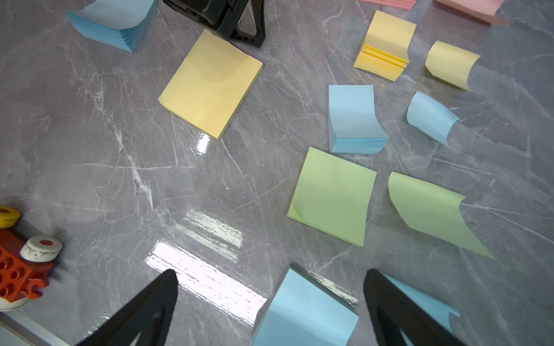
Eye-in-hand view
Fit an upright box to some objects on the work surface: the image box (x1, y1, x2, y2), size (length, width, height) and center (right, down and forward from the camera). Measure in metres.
- green sticky note: [287, 147, 376, 246]; [0.078, 0.075, 0.022]; [0.059, 0.021, 0.208] m
- blue sticky note: [328, 85, 390, 154]; [0.077, 0.055, 0.032]; [0.084, -0.059, 0.215] m
- yellow sticky note pad: [354, 11, 416, 81]; [0.080, 0.052, 0.028]; [0.132, -0.146, 0.231] m

